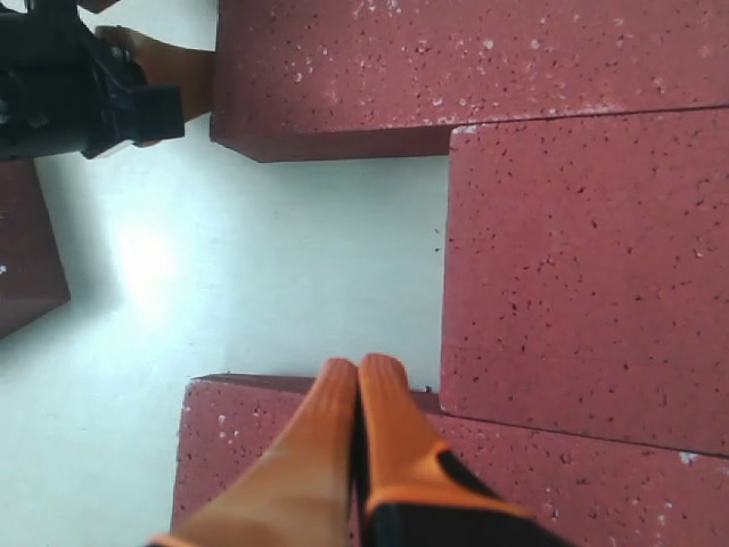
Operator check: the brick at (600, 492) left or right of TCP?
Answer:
right
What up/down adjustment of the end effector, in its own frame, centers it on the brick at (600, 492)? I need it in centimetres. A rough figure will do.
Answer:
8 centimetres down
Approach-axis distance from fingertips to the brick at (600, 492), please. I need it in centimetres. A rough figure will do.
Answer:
about 5 centimetres
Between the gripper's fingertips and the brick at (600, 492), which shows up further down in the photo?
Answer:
the brick at (600, 492)
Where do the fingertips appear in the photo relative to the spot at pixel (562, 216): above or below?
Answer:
below
